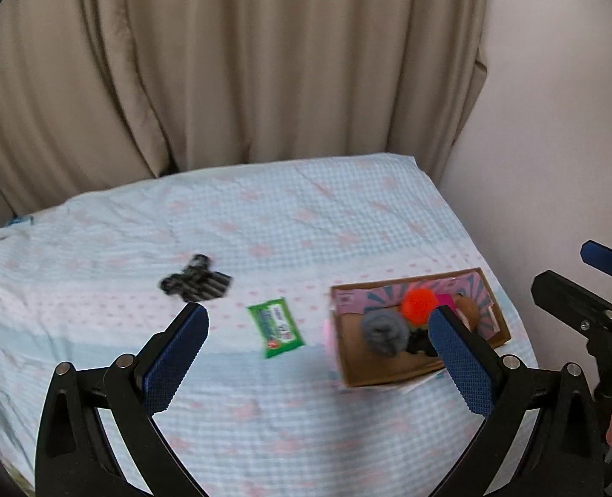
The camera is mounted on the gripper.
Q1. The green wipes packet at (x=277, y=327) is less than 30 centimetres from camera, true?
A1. no

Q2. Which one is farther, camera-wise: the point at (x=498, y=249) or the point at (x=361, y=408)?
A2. the point at (x=498, y=249)

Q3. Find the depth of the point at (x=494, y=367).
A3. about 6.0 centimetres

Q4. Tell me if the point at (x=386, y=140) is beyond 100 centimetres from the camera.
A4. no

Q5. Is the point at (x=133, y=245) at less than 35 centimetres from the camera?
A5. no

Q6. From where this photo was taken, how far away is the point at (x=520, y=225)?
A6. about 55.9 centimetres

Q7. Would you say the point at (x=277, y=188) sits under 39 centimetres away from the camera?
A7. no

